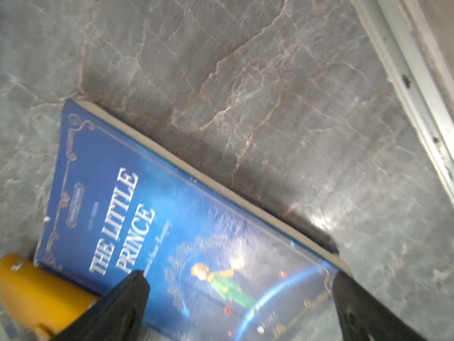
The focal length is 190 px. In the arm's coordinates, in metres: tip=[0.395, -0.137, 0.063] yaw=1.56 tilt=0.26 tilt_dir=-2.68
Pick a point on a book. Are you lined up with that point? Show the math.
Book: pixel (239, 277)
Where the gripper would land: (244, 237)
Offset right in the image ≈ -0.004 m
Offset up in the image ≈ -0.034 m
Image right, in the arm's axes = (cos(yaw), sin(yaw)) = (cos(1.56), sin(1.56)) = (0.011, 1.000)
Image up, in the arm's axes = (-sin(yaw), cos(yaw)) = (-1.000, 0.011)
Move = offset right × image right + offset up × image up = -0.004 × (0.011, 1.000) + (-0.034) × (-1.000, 0.011) = (0.034, -0.004) m
New position = tip + move = (0.395, -0.137) + (0.034, -0.004) = (0.429, -0.141) m
Length of the move = √(0.034² + (-0.004)²) = 0.034 m
Lined up (within 0.02 m)? 0.034 ≥ 0.02, so no
